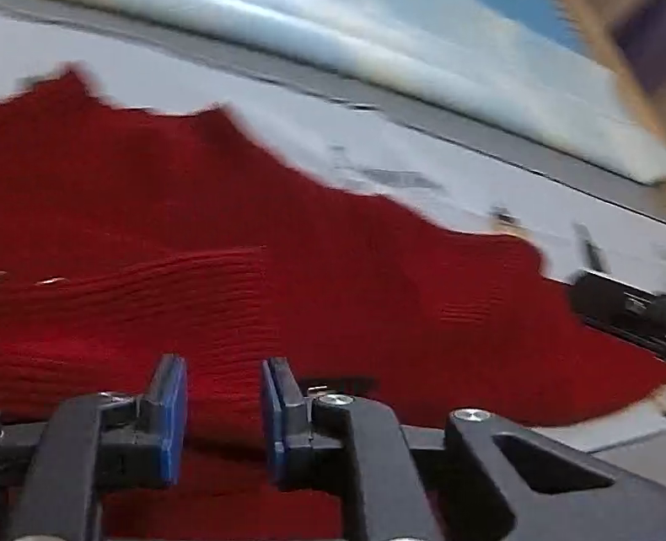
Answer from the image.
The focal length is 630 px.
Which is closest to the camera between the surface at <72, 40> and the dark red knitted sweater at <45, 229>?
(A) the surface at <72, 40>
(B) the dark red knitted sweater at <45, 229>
B
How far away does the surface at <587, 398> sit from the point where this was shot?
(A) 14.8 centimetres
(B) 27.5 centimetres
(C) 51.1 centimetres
C
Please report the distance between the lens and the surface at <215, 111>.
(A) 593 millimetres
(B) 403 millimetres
B
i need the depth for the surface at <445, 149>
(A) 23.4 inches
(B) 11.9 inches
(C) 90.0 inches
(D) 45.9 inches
A
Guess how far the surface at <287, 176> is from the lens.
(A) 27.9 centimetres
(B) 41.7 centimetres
B
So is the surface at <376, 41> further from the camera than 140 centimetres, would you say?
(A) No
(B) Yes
A
